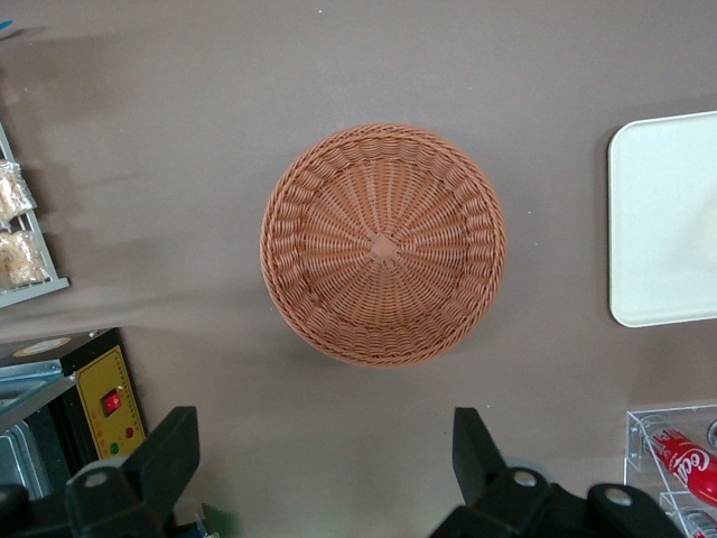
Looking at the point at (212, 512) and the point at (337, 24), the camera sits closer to the point at (337, 24).
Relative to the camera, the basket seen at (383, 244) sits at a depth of 55.7 cm.
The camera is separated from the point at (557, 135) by 53.9 cm.
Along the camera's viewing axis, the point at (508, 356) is 60.0 cm out.
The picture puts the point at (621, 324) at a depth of 58.7 cm.
